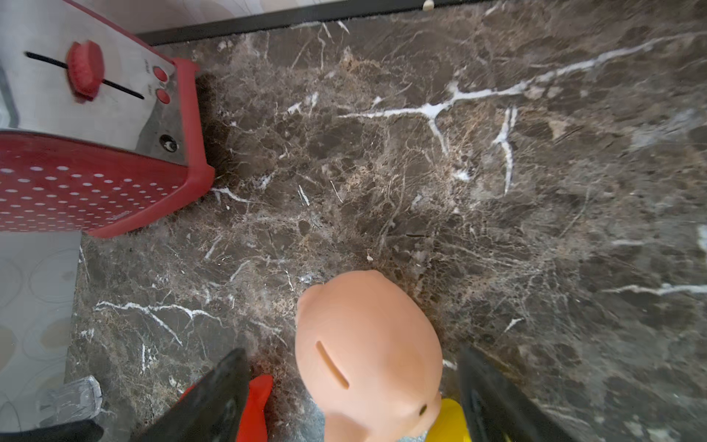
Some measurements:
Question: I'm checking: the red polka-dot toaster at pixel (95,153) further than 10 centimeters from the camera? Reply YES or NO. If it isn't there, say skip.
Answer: YES.

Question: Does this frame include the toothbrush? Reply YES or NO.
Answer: NO.

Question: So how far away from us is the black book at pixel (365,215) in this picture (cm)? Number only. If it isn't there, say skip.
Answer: skip

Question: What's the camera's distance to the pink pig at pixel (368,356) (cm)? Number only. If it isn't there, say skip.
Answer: 15.4

